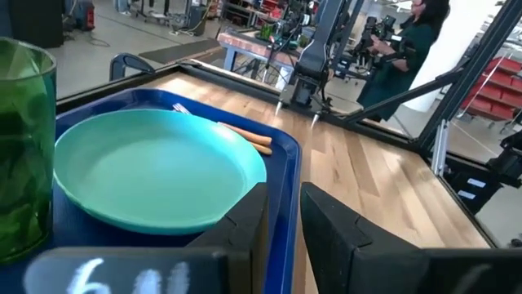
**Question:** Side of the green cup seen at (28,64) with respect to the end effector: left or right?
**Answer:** Left.

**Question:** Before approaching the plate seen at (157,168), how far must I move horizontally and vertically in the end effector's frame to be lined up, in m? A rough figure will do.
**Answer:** 0.15 m to the left, 0.09 m down.

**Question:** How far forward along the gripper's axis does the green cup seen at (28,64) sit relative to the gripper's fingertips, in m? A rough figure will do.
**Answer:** Approx. 0.11 m.

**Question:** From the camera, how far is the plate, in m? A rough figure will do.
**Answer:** Approx. 0.35 m.

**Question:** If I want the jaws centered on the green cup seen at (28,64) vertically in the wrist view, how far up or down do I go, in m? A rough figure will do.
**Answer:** 0.05 m up.

